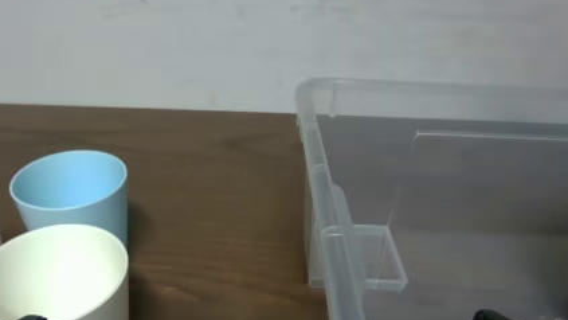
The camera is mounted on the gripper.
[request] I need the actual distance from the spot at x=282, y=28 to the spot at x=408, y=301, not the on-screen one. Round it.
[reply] The distance is about 0.36 metres.
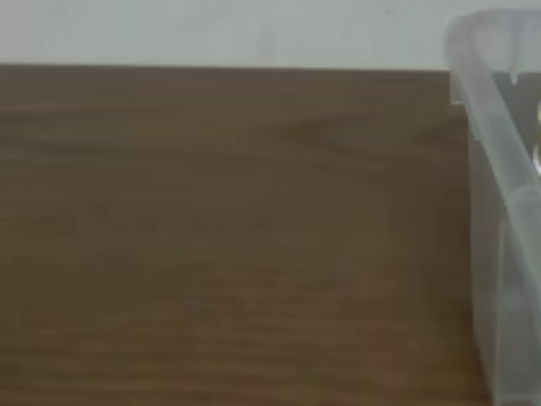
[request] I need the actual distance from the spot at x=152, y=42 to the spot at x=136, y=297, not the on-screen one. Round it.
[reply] The distance is about 0.27 metres.
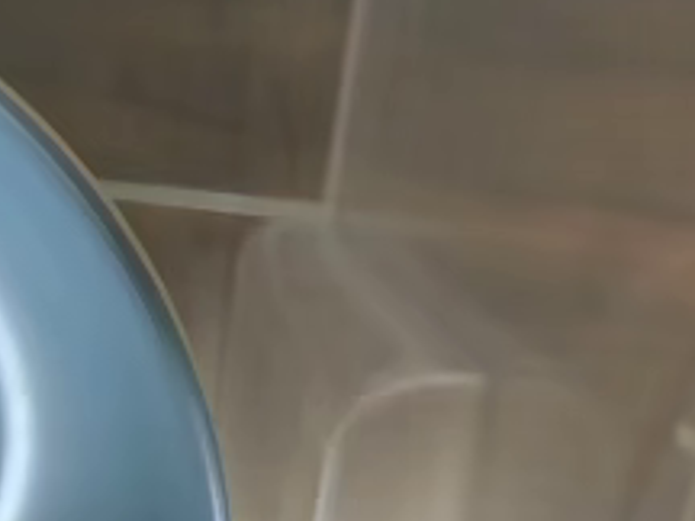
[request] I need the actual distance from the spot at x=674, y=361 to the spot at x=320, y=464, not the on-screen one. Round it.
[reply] The distance is about 0.07 metres.
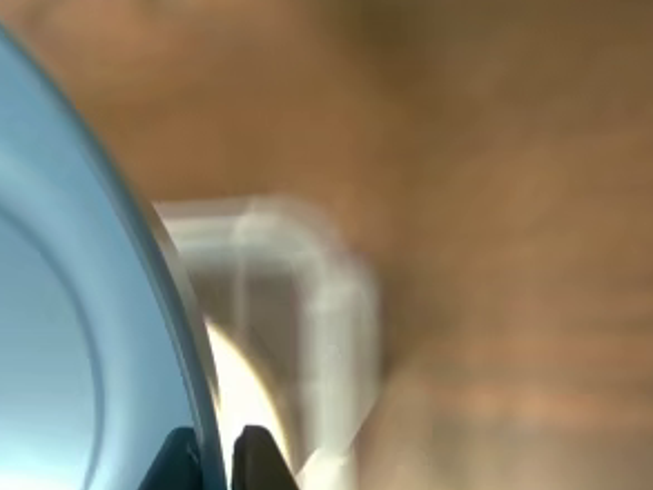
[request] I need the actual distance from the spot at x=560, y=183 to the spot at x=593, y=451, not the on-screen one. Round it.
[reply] The distance is about 0.12 metres.
